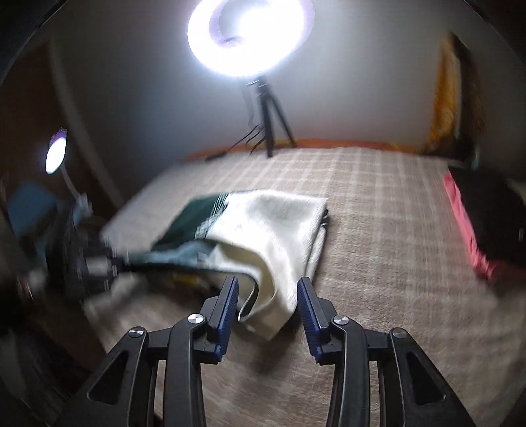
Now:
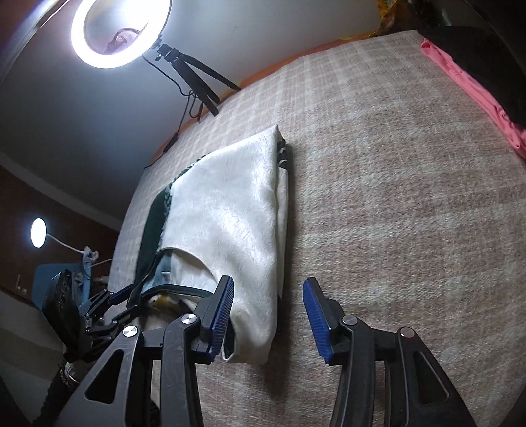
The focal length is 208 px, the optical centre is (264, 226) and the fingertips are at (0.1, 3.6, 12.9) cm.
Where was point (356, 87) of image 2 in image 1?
[387, 195]
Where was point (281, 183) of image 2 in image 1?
[319, 238]
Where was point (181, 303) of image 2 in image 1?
[213, 288]
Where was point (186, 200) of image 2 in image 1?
[241, 216]
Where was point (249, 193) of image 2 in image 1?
[294, 236]
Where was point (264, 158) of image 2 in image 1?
[313, 218]
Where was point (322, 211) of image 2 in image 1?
[340, 267]
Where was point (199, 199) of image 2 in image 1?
[253, 219]
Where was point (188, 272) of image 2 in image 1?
[226, 264]
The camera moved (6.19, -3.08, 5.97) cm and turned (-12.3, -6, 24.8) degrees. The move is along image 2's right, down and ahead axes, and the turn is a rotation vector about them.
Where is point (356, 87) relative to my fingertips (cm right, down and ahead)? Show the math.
In image 1: (387, 195)
Lens distortion: significant, but it mostly cancels in the depth
With the camera's turn undone = (387, 195) rotated by (12.3, 6, -24.8) degrees = (391, 81)
Shift in x = 391 - 356 = 35 px
Pixels from centre = 391 - 264 = 127 px
Depth = (focal length * move right - pixels from centre * move ahead) / shift = (208 * 6.19 - 127 * 5.97) / 35 = (1287.52 - 758.19) / 35 = 529.33 / 35 = 15.1 cm
Right of the camera: about 8.8 cm
Down from the camera: about -13.4 cm
Offset = (right, down, depth) - fingertips = (8.8, -13.4, 15.1) - (0.1, 3.6, 12.9) = (8.7, -17.0, 2.2) cm
Between the fingers? no
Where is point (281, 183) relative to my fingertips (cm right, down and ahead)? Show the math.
In image 1: (319, 238)
Lens distortion: small
With the camera's turn undone = (319, 238) rotated by (12.3, 6, -24.8) degrees = (334, 163)
Shift in x = 334 - 281 = 53 px
Pixels from centre = 334 - 264 = 70 px
Depth = (focal length * move right - pixels from centre * move ahead) / shift = (208 * 6.19 - 70 * 5.97) / 53 = (1287.52 - 417.9) / 53 = 869.62 / 53 = 16.4 cm
Right of the camera = (x - centre x) * depth / focal length = (281 - 264) * 16.4 / 208 = 1.3 cm
Down from the camera = (y - centre y) * depth / focal length = (183 - 226) * 16.4 / 208 = -3.4 cm
Offset = (right, down, depth) - fingertips = (1.3, -3.4, 16.4) - (0.1, 3.6, 12.9) = (1.2, -7.0, 3.5) cm
Between the fingers? no
